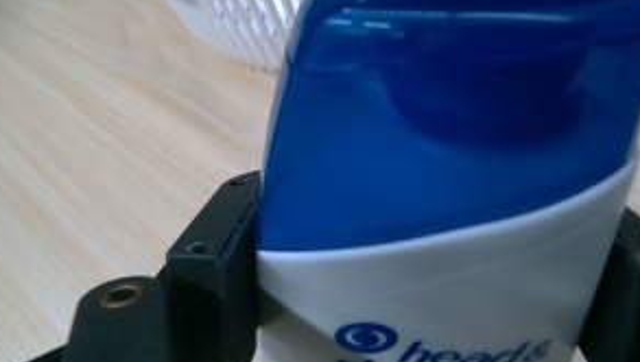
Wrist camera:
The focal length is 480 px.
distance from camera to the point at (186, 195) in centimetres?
24.5 cm
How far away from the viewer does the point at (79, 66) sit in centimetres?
30.6 cm
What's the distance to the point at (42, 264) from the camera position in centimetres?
24.4 cm
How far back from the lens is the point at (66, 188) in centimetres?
26.3 cm
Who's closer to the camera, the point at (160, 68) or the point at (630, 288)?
the point at (630, 288)
